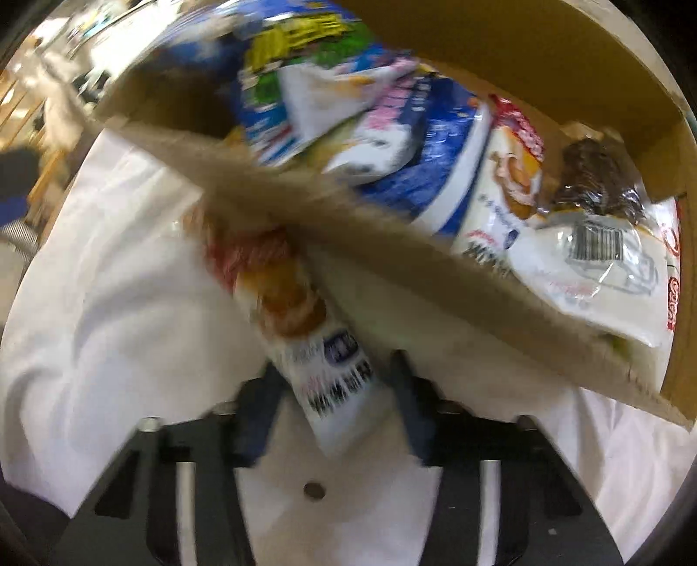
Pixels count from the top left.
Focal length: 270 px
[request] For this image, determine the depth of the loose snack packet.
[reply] 0.10 m.
